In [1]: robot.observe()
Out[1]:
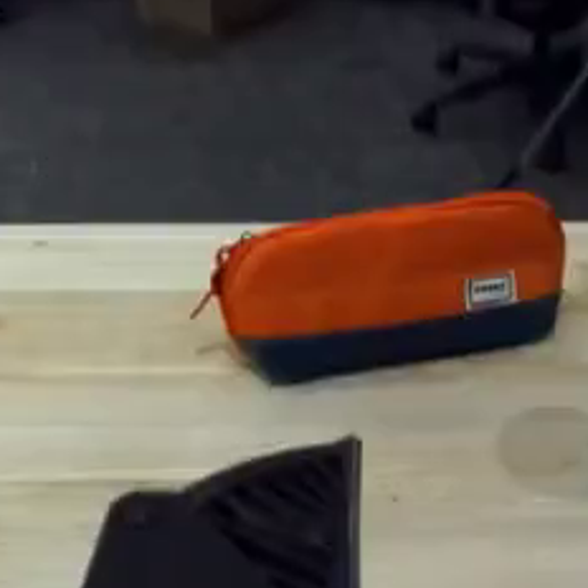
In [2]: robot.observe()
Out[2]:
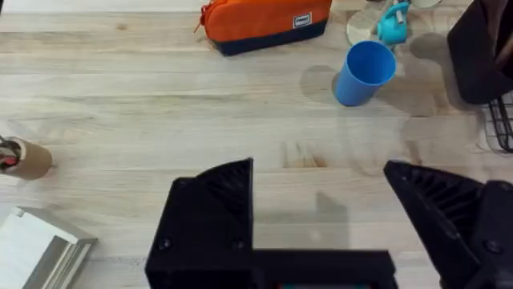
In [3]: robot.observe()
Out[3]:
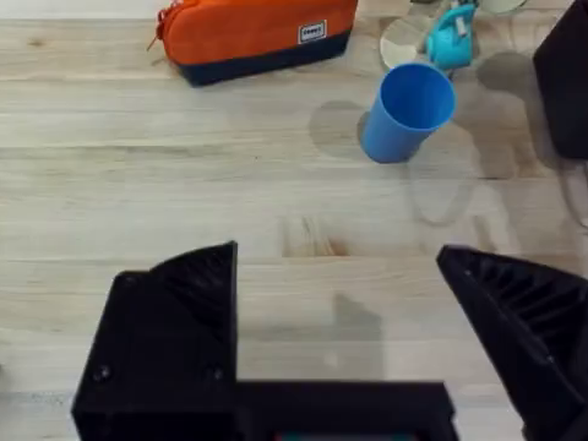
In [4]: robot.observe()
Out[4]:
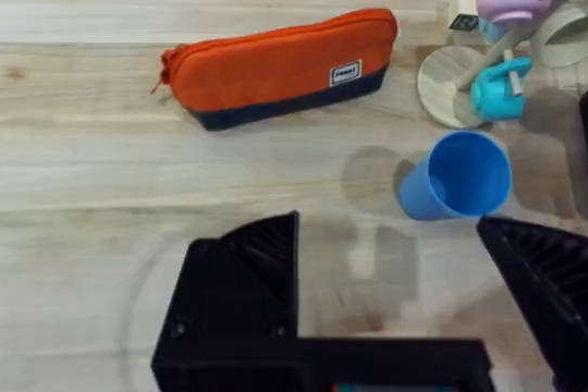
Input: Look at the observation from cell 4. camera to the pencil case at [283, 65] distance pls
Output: 36.9 centimetres.
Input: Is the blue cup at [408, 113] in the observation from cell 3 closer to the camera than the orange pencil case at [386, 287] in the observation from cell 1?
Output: Yes.
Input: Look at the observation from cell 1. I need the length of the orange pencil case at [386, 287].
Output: 23.0 centimetres.
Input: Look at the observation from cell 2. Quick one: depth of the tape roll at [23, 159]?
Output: 45.6 centimetres.
